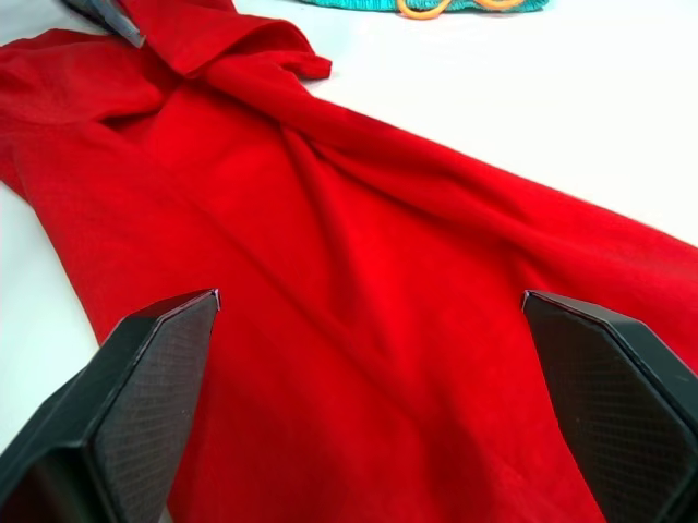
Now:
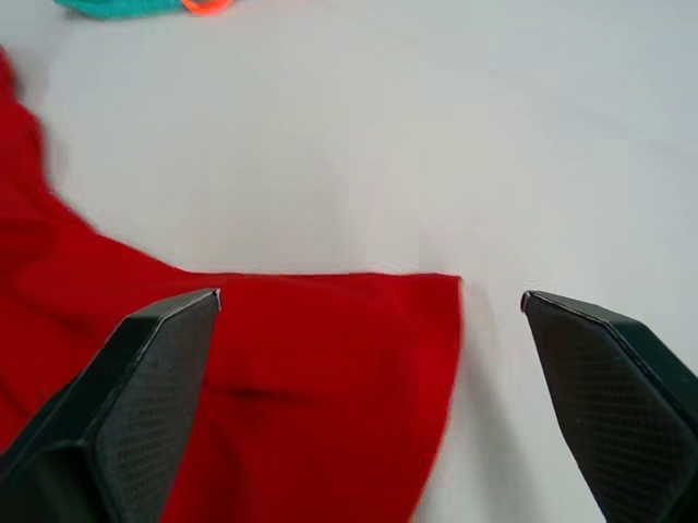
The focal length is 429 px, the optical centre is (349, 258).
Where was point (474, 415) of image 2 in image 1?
out of view
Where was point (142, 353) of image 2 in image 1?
on the gripper
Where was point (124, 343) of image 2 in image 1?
on the gripper
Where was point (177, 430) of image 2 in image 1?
on the gripper
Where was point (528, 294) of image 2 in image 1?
on the gripper
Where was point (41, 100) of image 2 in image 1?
hidden
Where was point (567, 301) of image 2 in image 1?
on the gripper
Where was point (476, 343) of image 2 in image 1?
out of view
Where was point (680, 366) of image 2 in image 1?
on the gripper
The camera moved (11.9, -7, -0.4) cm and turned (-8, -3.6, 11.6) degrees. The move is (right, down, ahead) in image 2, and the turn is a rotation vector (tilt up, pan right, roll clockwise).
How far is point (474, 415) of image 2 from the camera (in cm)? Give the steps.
In image 1: out of view, so can't triangulate
Depth by eye ≈ 14.0 cm
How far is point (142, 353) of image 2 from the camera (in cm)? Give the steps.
In image 1: it moves with the camera, so can't triangulate
Depth by eye ≈ 6.5 cm
